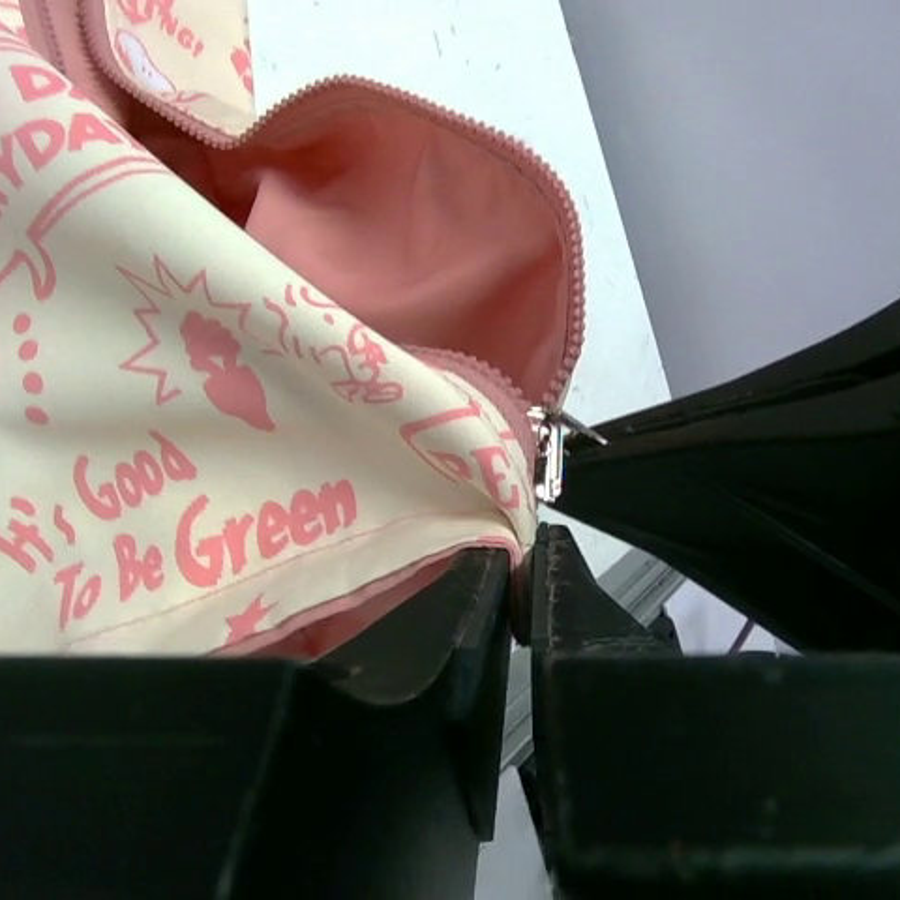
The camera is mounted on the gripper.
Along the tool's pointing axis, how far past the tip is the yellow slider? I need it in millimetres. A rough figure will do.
yellow slider not visible
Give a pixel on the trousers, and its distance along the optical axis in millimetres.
not in the image
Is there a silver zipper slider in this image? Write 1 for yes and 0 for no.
1
